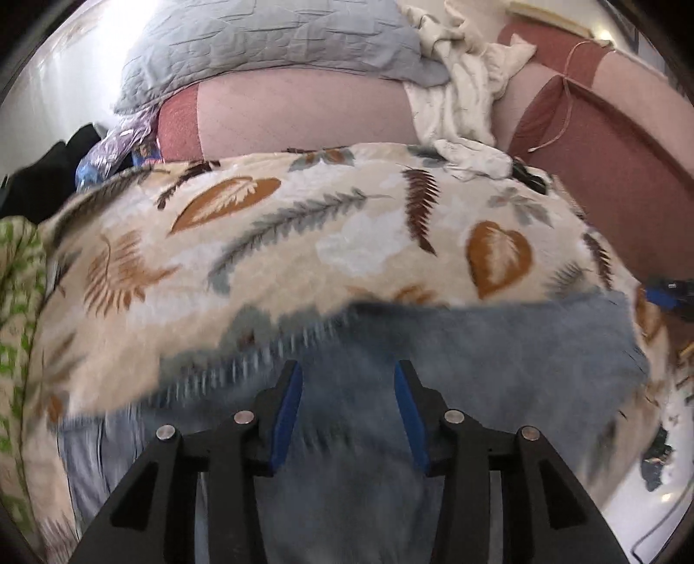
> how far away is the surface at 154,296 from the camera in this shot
approximately 9.1 in
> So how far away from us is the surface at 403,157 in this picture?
approximately 18.2 in
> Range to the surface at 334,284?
approximately 10.3 in
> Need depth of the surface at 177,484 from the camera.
approximately 1.9 in
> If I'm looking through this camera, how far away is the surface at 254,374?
approximately 6.5 in
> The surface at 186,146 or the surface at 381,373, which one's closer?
the surface at 381,373
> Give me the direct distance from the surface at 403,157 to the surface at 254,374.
approximately 18.7 in
